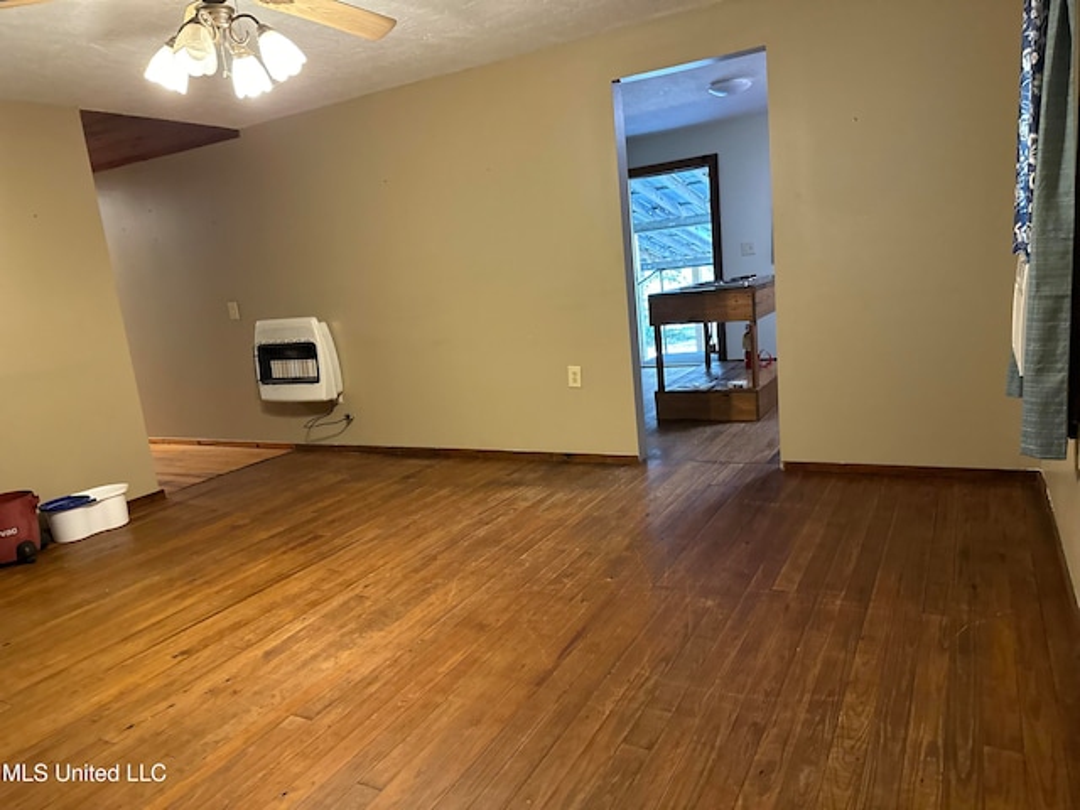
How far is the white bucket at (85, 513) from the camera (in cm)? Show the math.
Edges: (40, 510), (128, 485)
Real size: about 43.6 cm
Size in pixels = sqrt((128 - 40)^2 + (510 - 485)^2) = 91 px
Focal length: about 710 px
Distance = focal length * real size / size in pixels = 710 * 43.6 / 91 = 340.2 cm
